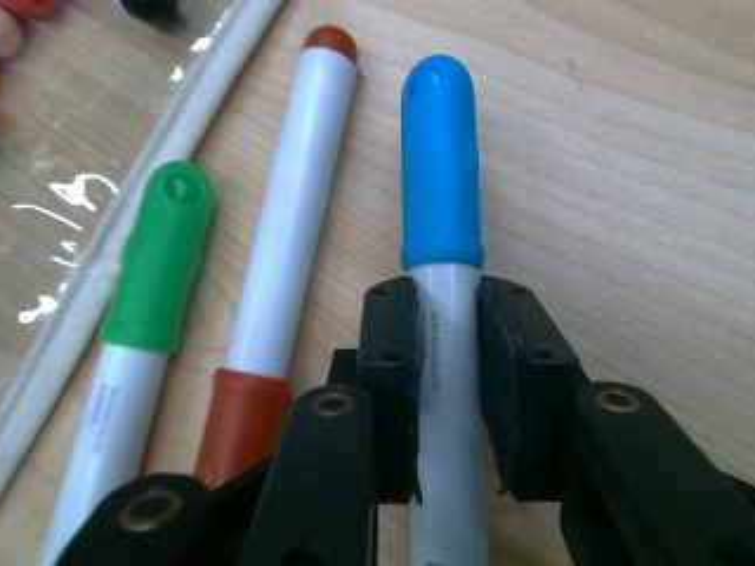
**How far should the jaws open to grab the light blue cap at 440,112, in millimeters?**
14 millimeters

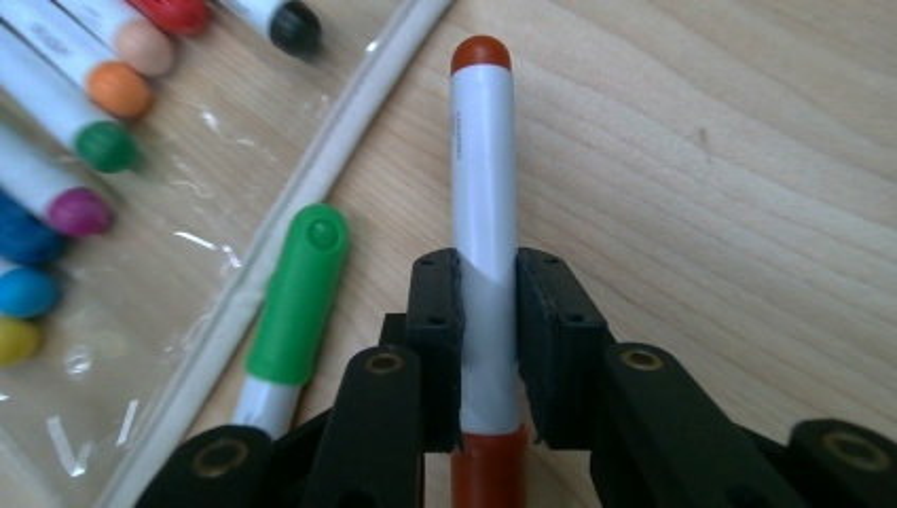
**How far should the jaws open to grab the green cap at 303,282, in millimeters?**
17 millimeters

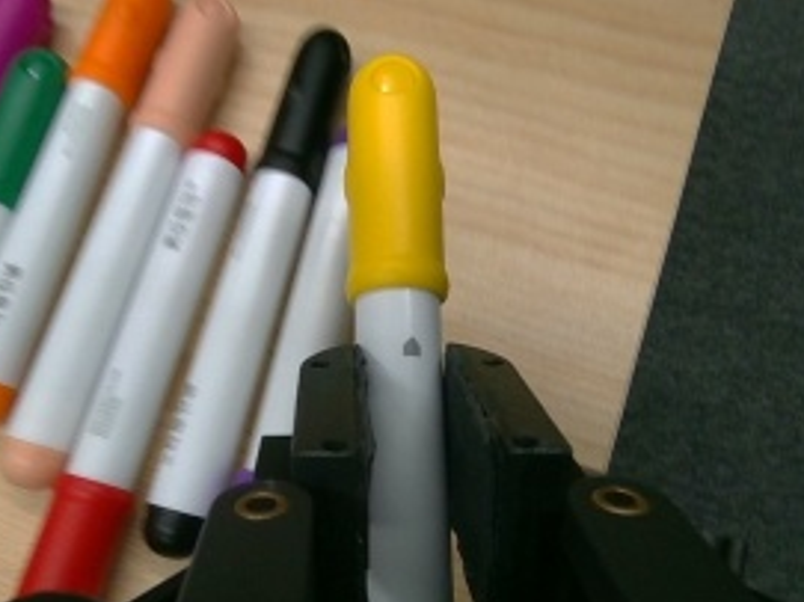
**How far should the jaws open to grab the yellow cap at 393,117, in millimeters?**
16 millimeters

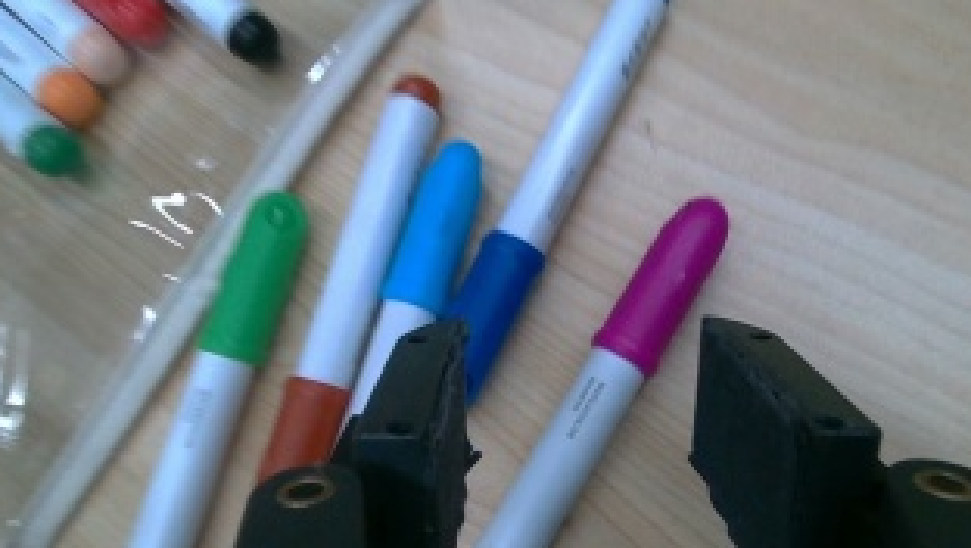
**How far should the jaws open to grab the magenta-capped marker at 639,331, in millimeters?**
14 millimeters

